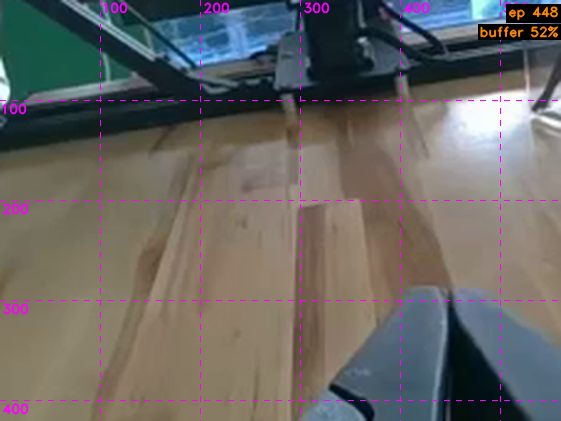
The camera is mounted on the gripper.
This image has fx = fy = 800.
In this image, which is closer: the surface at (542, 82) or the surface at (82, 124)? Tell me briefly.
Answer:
The surface at (542, 82) is closer.
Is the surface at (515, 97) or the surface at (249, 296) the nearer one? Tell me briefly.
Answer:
The surface at (249, 296), I think.
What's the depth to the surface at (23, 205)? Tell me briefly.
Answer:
I'd estimate 657 mm.
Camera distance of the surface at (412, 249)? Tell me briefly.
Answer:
About 478 mm from the camera.
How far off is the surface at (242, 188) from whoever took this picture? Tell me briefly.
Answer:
Roughly 606 mm from the viewpoint.
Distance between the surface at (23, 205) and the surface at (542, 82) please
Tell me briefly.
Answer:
433 mm or so.
